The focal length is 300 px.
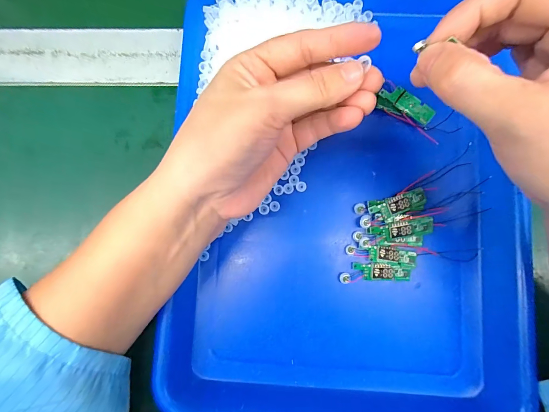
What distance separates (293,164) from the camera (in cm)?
23.0

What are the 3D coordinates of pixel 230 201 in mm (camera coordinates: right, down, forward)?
(-24, -3, 159)

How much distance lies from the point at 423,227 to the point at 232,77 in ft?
0.546

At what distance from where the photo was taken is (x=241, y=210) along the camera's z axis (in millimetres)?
167

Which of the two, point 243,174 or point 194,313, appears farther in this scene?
point 194,313

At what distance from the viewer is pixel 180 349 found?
209 mm

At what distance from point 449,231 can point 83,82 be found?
1.048 feet

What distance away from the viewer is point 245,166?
14.4cm

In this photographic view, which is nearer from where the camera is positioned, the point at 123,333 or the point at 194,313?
the point at 123,333

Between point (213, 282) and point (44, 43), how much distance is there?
0.250 meters

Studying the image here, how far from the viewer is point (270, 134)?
14.2 cm

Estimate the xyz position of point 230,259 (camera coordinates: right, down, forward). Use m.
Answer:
(-0.034, 0.042, 0.230)

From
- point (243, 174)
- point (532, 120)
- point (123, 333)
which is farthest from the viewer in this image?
point (123, 333)

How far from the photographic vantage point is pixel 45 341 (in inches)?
5.91

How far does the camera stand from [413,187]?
223 millimetres

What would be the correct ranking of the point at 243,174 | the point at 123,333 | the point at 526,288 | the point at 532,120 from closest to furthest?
the point at 532,120, the point at 243,174, the point at 123,333, the point at 526,288

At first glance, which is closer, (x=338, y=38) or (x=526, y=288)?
(x=338, y=38)

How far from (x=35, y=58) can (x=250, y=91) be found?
241 millimetres

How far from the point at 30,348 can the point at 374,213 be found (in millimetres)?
218

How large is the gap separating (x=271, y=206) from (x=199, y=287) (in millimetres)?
82

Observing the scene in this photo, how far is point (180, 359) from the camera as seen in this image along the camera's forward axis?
0.684 feet

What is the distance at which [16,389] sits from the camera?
0.146 m

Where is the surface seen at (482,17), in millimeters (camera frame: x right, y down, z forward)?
(86, -78, 123)
